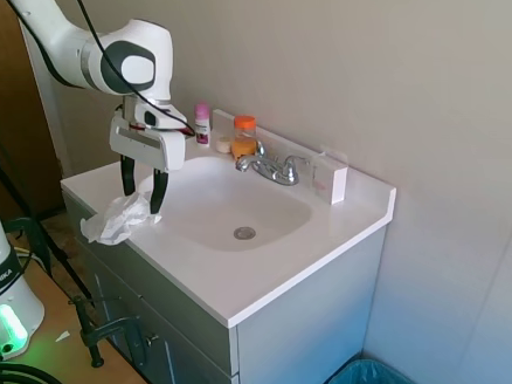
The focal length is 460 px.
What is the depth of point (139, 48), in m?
0.768
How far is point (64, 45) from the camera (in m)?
0.763
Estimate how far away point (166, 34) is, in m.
0.833
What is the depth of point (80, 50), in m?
0.749
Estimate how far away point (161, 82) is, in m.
0.848
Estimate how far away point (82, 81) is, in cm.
77.7
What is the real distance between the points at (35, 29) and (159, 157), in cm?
27.5
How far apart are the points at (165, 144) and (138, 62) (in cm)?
14.3
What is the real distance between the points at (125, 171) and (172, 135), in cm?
17.2
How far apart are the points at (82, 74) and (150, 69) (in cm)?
10.9
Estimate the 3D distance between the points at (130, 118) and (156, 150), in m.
0.074
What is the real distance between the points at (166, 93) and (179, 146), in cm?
10.7
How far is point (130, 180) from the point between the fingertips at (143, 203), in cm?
5.5
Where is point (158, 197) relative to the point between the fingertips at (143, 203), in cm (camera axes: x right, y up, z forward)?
4.3, 0.9, -3.9
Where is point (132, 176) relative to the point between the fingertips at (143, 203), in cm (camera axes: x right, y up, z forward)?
-2.4, 5.7, 0.7
